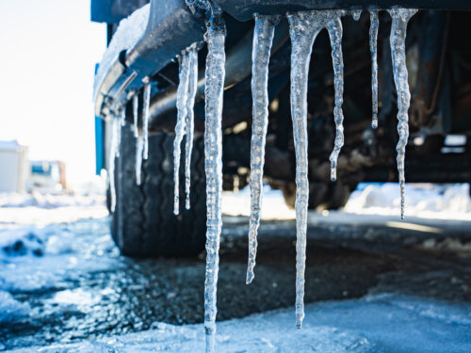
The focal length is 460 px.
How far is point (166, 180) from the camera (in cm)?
157.3
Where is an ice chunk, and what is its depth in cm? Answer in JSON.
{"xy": [300, 123], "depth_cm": 81.5}
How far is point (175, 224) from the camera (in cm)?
159.8
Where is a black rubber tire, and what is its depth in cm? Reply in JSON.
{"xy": [156, 200], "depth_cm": 156.7}
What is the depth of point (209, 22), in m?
0.787
